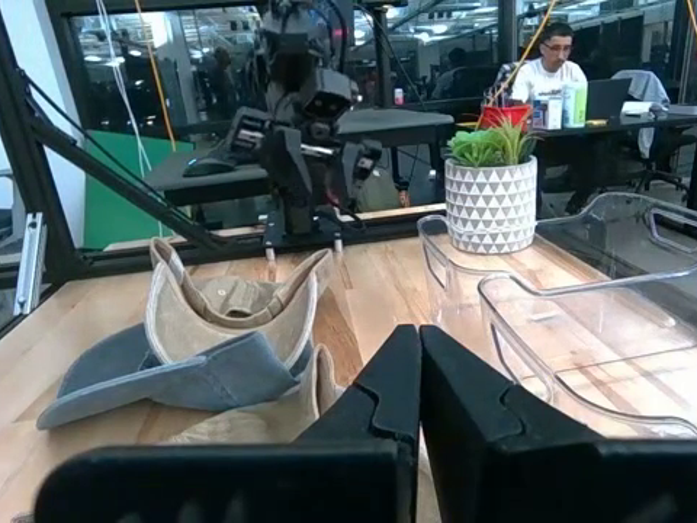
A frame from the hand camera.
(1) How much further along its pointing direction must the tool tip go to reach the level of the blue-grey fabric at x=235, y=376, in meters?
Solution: 0.203
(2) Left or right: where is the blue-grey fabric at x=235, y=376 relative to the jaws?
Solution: left
